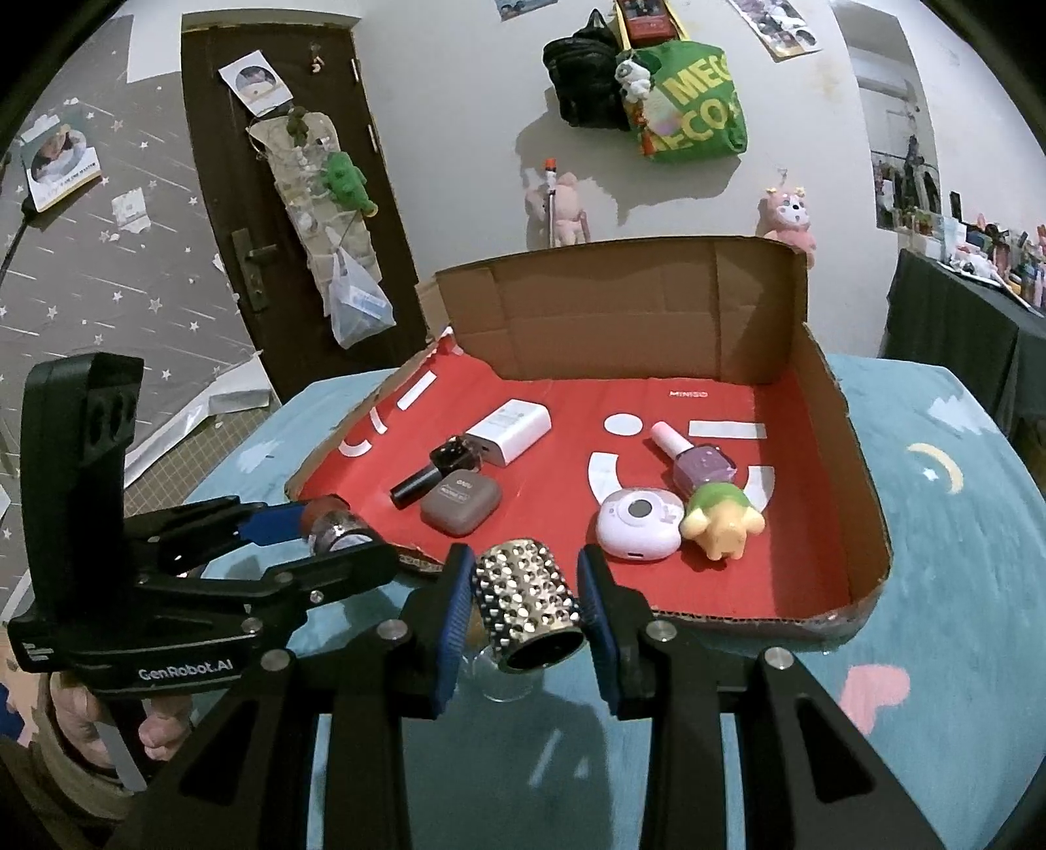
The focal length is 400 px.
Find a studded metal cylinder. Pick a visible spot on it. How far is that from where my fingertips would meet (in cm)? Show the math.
Where the fingertips would meet: pixel (527, 564), depth ≈ 12.9 cm
Studded metal cylinder: pixel (531, 615), depth ≈ 9.1 cm
Ahead = object depth − fingertip depth = 9.1 − 12.9 = -3.8 cm
Right of the fingertips ≈ 0.1 cm
Down from the fingertips ≈ 0.2 cm
Total distance = √(ahead² + right² + down²) = √((-3.8)² + 0.1² + 0.2²) = 3.8 cm
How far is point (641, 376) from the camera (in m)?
0.373
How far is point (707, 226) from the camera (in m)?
1.014
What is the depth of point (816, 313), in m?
1.009
